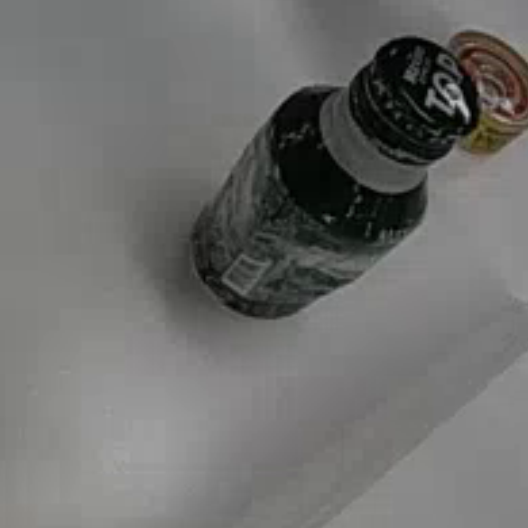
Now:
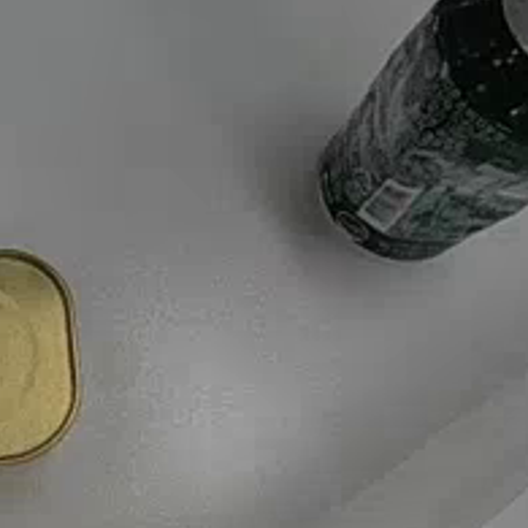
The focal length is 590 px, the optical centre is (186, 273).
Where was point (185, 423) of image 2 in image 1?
[63, 473]
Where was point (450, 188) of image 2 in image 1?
[294, 262]
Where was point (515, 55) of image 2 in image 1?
[329, 164]
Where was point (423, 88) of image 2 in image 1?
[263, 182]
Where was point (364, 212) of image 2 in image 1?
[226, 278]
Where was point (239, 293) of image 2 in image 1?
[116, 351]
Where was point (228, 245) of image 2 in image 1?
[108, 307]
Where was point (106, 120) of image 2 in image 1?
out of view
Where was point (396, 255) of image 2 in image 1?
[257, 315]
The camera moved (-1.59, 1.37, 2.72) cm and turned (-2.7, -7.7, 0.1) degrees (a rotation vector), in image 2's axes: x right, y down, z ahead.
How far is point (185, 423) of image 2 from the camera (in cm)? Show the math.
Match in image 1: (63, 473)
Lens distortion: small
Corrected for the turn = (63, 473) rotated by (2.7, 7.7, -0.1) degrees = (145, 439)
Disparity in x = 145 - 185 = -40 px
Pixels from centre = 145 - 186 = -41 px
Depth = (focal length * move right - pixels from centre * move ahead) / disparity = (590 * (-1.59) - (-41) * 2.72) / (-40) = (-938.1 - (-111.52)) / (-40) = -826.58 / (-40) = 20.7 cm
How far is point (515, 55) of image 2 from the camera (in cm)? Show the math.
Match in image 1: (329, 164)
Lens distortion: small
Corrected for the turn = (329, 164) rotated by (2.7, 7.7, -0.1) degrees = (418, 129)
Disparity in x = 418 - 515 = -97 px
Pixels from centre = 418 - 186 = 232 px
Depth = (focal length * move right - pixels from centre * move ahead) / disparity = (590 * (-1.59) - 232 * 2.72) / (-97) = (-938.1 - 631.04) / (-97) = -1569.14 / (-97) = 16.2 cm
